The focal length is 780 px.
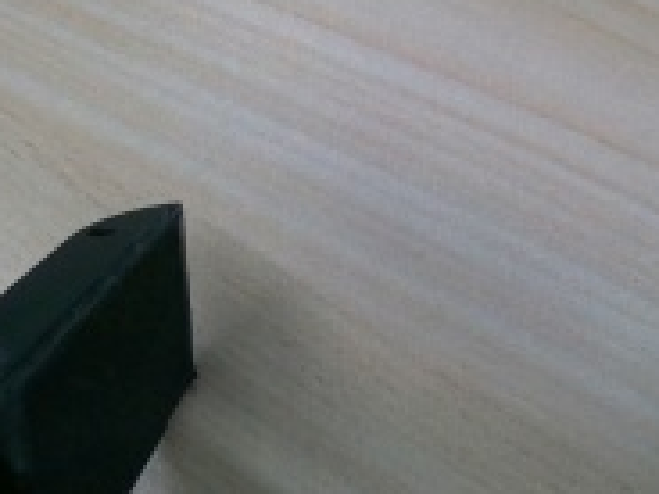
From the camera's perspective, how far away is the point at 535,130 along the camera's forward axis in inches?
4.60

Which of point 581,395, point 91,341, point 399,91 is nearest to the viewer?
point 91,341

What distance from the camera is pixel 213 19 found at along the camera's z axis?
132 mm

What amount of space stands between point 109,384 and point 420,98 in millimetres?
70

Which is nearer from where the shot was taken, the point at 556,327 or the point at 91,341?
the point at 91,341

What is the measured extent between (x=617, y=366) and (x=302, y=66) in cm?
6.7

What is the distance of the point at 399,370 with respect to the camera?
0.104 meters

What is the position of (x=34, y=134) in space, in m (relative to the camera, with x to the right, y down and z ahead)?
(-0.045, -0.018, 0.126)

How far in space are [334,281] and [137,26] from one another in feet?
0.190

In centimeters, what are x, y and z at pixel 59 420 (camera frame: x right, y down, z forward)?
(-2.1, 1.3, 6.4)

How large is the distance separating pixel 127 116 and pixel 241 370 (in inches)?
1.81

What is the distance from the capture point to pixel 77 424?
0.067m

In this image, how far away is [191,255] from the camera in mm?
114

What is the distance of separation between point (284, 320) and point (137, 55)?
53mm

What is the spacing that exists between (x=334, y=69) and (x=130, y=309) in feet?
0.210

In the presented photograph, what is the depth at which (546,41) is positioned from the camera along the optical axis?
124 millimetres

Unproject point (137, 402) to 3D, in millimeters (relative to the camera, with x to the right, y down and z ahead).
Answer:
(-18, 15, 78)

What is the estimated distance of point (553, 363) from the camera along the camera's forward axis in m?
0.102

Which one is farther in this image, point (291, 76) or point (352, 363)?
point (291, 76)

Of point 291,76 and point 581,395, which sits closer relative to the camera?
point 581,395

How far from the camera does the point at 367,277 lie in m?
0.110

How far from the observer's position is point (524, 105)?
0.119 meters

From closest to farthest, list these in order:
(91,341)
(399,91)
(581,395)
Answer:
(91,341), (581,395), (399,91)
